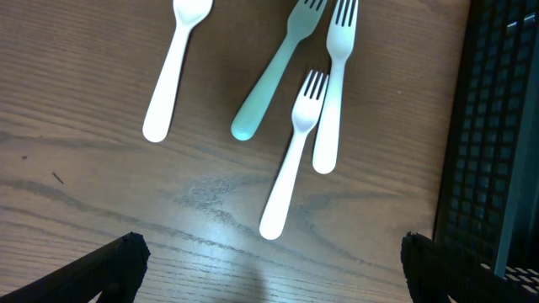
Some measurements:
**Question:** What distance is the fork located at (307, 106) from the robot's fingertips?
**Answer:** approximately 17.9 centimetres

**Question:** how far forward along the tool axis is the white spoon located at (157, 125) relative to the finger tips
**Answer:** approximately 16.3 centimetres

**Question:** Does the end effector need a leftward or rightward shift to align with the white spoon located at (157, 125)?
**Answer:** left

